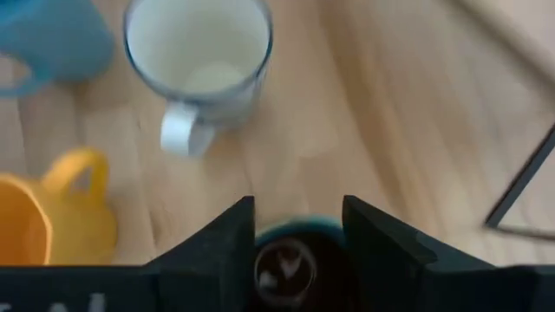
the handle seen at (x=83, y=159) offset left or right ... left 12.7cm
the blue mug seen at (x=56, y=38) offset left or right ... left 16.7cm
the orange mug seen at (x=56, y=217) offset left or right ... left 12.7cm
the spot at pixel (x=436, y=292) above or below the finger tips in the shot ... below
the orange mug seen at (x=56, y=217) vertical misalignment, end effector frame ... down 2.7cm
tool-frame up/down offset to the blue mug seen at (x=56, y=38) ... up 6.6cm
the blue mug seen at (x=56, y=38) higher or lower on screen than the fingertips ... higher
